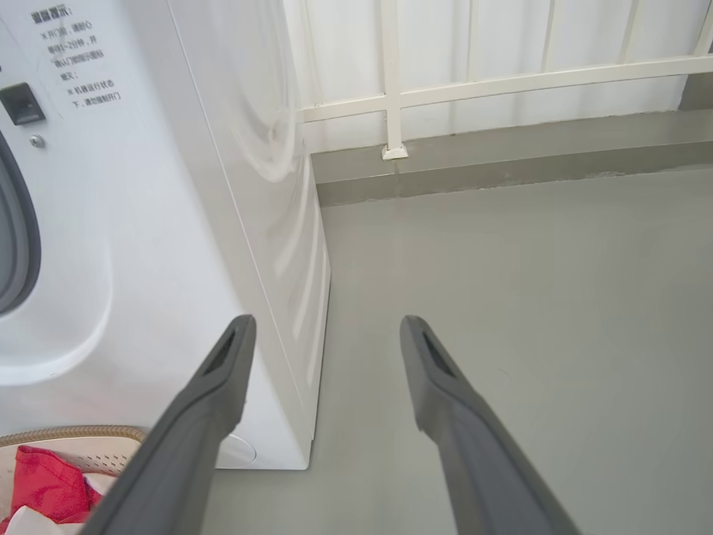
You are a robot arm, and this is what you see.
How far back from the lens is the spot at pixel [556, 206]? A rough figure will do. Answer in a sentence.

As far as I can tell, the spot at pixel [556, 206] is 92 cm from the camera.

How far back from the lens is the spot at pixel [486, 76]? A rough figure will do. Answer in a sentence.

As far as I can tell, the spot at pixel [486, 76] is 106 cm from the camera.

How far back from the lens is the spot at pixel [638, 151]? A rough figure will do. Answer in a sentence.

As far as I can tell, the spot at pixel [638, 151] is 99 cm from the camera.

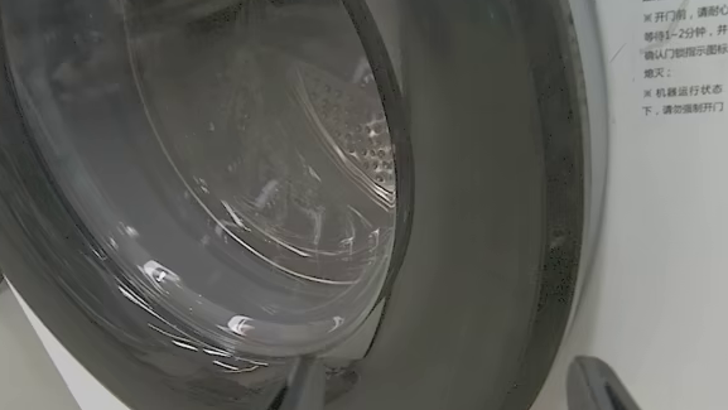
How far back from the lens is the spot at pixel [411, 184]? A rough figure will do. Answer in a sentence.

As far as I can tell, the spot at pixel [411, 184] is 27 cm from the camera.

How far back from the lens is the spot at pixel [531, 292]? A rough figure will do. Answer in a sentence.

As far as I can tell, the spot at pixel [531, 292] is 25 cm from the camera.

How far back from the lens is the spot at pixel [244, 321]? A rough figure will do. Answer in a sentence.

As far as I can tell, the spot at pixel [244, 321] is 44 cm from the camera.

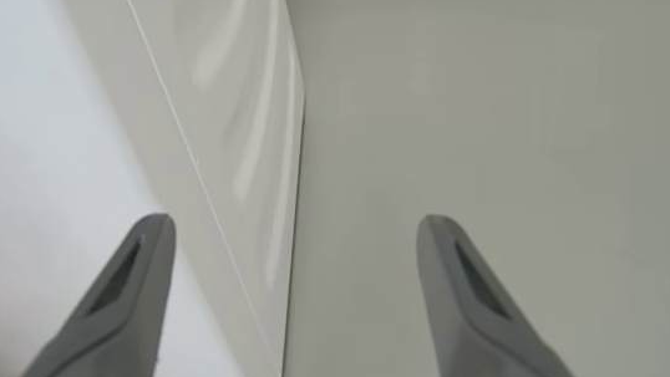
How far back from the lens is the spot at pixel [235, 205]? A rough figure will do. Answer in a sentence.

As far as I can tell, the spot at pixel [235, 205] is 39 cm from the camera.

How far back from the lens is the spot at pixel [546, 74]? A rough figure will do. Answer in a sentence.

As far as I can tell, the spot at pixel [546, 74] is 72 cm from the camera.

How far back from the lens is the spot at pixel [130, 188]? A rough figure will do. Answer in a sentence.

As far as I can tell, the spot at pixel [130, 188] is 26 cm from the camera.

